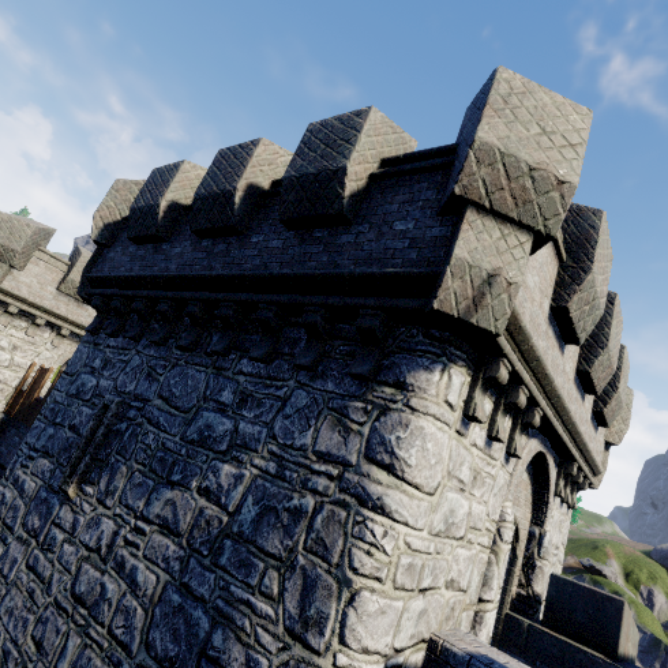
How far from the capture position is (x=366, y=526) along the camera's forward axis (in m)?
4.67

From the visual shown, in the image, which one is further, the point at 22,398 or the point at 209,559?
the point at 22,398

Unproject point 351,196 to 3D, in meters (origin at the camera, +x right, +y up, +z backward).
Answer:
(0.28, 1.95, -6.27)

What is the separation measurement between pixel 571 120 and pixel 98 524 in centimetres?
911

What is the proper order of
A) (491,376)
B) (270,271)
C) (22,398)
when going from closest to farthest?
(491,376)
(270,271)
(22,398)

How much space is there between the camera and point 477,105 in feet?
18.0

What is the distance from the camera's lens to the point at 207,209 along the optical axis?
837 centimetres

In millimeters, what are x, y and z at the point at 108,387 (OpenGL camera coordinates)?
(-4524, -1100, -9341)

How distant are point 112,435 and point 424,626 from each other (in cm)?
635

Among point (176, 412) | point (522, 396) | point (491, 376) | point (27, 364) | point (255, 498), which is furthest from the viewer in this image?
point (27, 364)

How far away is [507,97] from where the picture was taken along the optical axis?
509 cm

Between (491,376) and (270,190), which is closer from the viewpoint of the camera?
(491,376)

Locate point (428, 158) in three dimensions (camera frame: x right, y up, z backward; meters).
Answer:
(1.38, 2.50, -6.17)

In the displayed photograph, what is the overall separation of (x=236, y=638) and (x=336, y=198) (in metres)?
5.65

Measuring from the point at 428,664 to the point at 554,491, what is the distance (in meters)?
6.01

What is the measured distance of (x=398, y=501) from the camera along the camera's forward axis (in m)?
4.68

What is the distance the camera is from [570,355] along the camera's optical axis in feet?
25.3

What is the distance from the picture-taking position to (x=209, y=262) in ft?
27.2

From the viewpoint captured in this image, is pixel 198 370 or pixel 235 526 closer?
pixel 235 526

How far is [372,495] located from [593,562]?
65.6 m

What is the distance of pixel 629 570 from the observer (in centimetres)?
5658

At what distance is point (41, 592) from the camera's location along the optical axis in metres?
7.50

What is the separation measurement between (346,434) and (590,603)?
6.23 meters
